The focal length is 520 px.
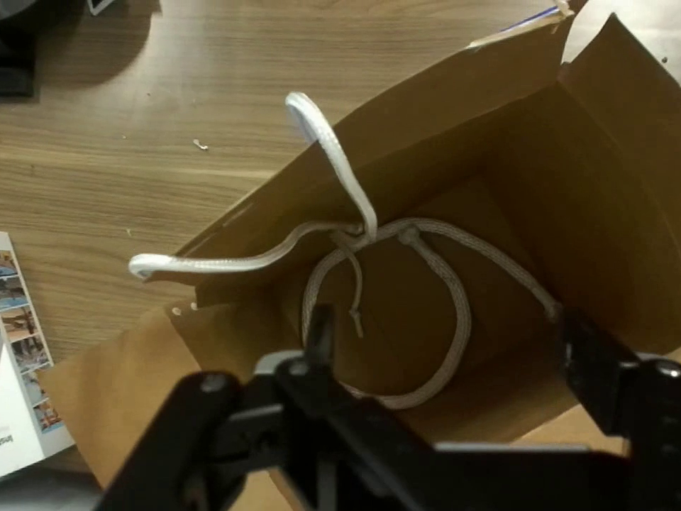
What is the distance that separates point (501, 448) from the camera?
9.4cm

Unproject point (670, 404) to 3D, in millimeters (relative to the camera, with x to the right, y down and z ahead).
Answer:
(63, 29, 98)

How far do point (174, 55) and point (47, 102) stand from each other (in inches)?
5.69

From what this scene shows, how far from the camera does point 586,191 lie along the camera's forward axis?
0.33m

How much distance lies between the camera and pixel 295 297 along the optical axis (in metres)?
0.52

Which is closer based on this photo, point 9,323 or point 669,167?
point 669,167

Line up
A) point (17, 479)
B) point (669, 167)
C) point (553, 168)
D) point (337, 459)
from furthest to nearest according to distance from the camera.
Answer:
point (17, 479), point (553, 168), point (669, 167), point (337, 459)

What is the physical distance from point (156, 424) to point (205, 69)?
511 millimetres

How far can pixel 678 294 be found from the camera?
28.6 cm

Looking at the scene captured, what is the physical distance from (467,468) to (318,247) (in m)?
0.38

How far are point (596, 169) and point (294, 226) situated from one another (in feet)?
0.59

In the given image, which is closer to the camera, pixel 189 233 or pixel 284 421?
pixel 284 421

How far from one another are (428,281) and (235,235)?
1.008 ft

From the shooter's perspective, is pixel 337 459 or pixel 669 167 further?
pixel 669 167

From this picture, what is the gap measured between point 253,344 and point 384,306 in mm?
165

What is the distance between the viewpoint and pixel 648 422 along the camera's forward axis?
92mm

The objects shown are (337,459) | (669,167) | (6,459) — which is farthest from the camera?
(6,459)

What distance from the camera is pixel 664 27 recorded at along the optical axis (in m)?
0.51

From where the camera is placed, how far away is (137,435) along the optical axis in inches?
10.07

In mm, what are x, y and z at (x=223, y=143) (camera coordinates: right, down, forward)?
(-121, -116, 540)

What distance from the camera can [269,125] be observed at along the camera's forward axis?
1.762 ft

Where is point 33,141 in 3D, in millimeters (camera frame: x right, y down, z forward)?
(-322, -120, 555)

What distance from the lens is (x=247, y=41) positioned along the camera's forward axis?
545mm
